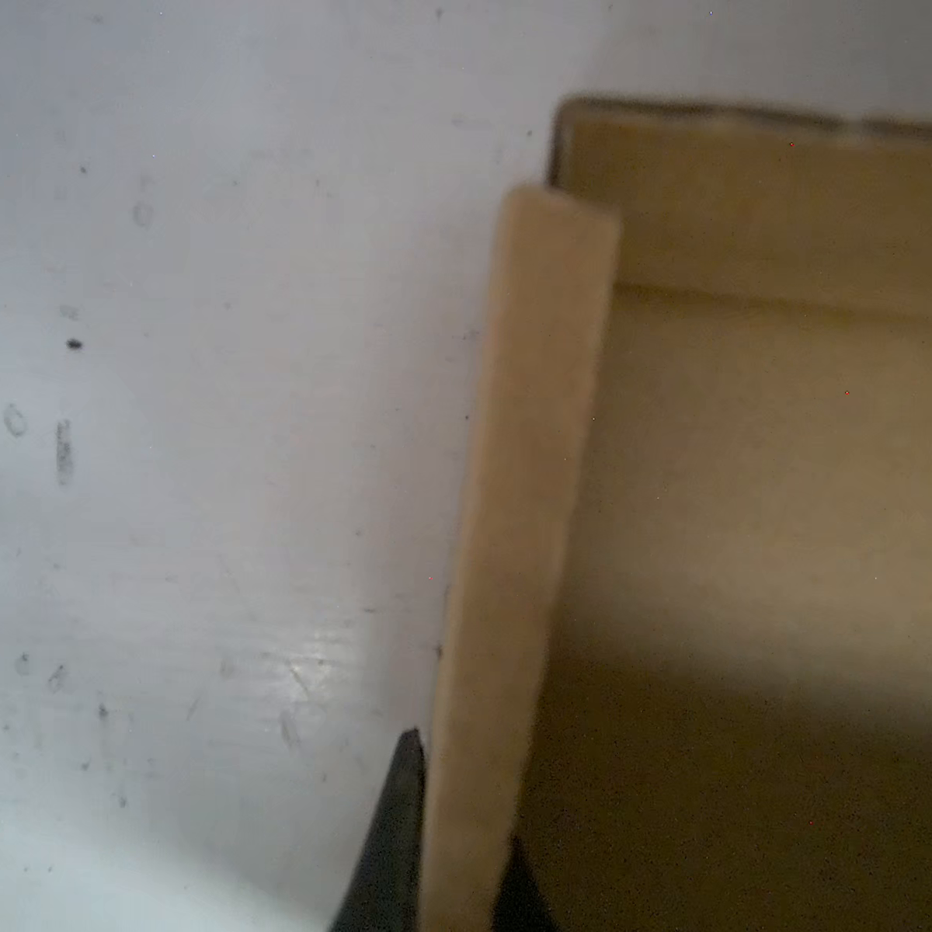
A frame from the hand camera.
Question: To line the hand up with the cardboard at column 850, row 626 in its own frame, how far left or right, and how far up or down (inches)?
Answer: It's 2.8 in right and 0.9 in up.

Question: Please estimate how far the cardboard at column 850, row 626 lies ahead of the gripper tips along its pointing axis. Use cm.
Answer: 0.6 cm more.

